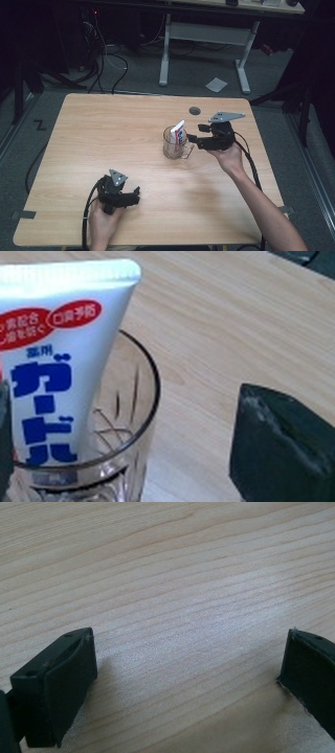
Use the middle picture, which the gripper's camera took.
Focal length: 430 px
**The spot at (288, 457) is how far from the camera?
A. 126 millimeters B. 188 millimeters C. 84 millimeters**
C. 84 millimeters

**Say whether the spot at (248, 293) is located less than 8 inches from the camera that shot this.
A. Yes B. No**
B. No

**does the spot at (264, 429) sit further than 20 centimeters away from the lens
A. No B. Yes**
A. No

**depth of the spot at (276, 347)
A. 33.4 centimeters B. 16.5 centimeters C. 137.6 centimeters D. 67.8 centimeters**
A. 33.4 centimeters

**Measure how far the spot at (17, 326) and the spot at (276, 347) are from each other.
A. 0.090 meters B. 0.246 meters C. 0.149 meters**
B. 0.246 meters

